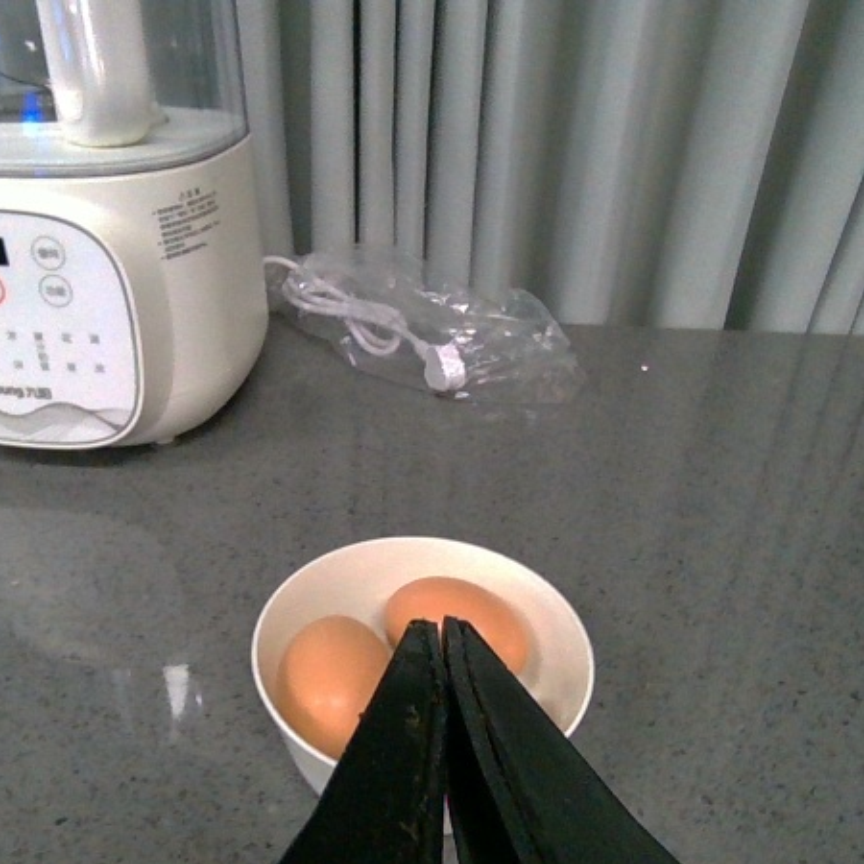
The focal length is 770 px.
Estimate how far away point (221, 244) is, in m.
0.426
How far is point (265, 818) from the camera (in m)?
0.263
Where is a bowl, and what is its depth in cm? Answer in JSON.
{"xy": [350, 580], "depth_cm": 31.0}
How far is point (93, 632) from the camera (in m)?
0.338
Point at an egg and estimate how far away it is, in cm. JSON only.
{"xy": [436, 596], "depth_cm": 29.7}
